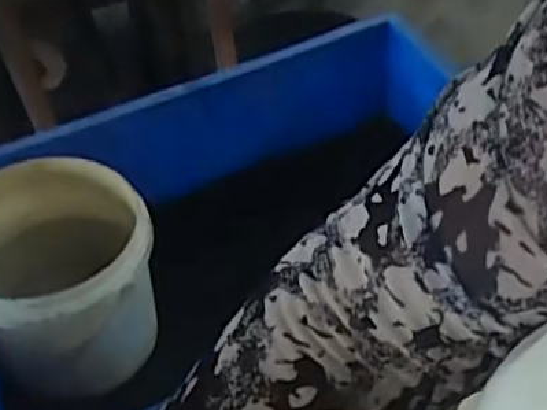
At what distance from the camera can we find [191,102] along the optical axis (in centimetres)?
78.3

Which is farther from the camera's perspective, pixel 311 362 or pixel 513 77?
pixel 311 362

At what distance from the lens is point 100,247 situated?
2.305 feet

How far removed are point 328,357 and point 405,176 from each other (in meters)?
0.07

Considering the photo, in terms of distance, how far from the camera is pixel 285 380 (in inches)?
10.99

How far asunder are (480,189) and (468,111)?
0.086ft

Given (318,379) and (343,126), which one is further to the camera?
(343,126)

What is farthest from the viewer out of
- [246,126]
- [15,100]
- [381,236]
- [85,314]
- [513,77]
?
[15,100]

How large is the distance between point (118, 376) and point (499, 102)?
0.54 m

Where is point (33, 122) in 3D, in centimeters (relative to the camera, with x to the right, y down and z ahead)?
(-42.2, -14.4, 143.9)

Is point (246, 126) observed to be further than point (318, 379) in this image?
Yes

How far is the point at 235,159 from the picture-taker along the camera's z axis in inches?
34.05

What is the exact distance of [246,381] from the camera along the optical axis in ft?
0.93

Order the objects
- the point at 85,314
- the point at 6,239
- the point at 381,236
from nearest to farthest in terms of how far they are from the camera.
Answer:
the point at 381,236
the point at 85,314
the point at 6,239

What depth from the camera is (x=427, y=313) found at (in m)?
0.26

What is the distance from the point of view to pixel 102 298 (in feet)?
1.99

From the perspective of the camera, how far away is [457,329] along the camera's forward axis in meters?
0.25

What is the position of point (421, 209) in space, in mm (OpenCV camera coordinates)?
(46, 1, 246)

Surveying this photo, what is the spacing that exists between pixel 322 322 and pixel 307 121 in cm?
63.2

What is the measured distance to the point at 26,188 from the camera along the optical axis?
68.1 centimetres

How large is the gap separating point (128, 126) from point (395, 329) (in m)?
0.55

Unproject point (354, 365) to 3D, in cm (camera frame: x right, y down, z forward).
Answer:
(2.9, 5.7, 28.1)

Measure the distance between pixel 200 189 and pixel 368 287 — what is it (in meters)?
0.61
